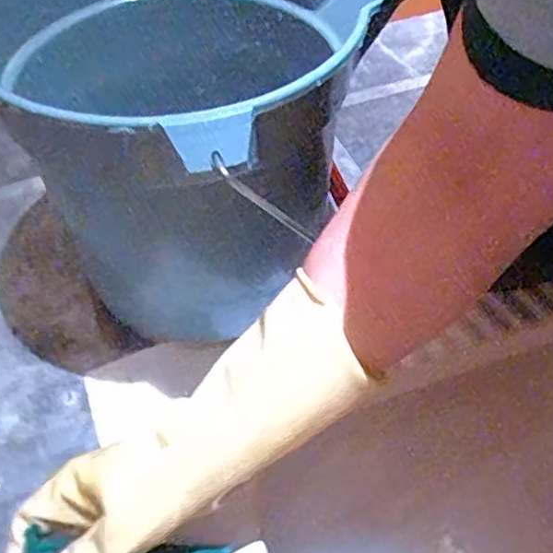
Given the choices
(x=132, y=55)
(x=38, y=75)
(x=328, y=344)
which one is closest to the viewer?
(x=328, y=344)

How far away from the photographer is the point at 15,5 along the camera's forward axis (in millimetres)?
469

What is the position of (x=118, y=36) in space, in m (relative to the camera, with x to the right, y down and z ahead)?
(-0.134, -0.204, 0.542)

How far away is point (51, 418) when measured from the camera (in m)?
0.516

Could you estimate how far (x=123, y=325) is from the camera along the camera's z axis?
22.61 inches

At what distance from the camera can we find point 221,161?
0.342 metres

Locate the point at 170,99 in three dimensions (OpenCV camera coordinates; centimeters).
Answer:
(-9.5, -15.9, 57.2)

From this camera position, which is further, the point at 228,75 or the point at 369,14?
the point at 228,75

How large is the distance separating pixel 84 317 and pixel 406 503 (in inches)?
13.01

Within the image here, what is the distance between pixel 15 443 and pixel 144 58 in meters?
0.330

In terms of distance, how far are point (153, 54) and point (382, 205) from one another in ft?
1.043

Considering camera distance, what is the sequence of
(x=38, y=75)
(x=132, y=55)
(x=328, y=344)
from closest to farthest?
(x=328, y=344), (x=38, y=75), (x=132, y=55)

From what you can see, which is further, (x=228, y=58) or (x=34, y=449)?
(x=228, y=58)

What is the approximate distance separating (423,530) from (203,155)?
412 mm

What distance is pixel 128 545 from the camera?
36.2 centimetres

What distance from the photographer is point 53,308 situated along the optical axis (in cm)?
58.6

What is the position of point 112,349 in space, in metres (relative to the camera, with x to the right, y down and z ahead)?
(-0.138, 0.061, 0.558)

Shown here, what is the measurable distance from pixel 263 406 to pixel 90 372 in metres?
0.241

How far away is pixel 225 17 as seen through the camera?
1.775ft

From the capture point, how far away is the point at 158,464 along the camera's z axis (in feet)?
1.273

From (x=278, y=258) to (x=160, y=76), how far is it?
192 mm

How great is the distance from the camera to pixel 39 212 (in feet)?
2.186

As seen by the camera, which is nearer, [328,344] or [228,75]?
[328,344]
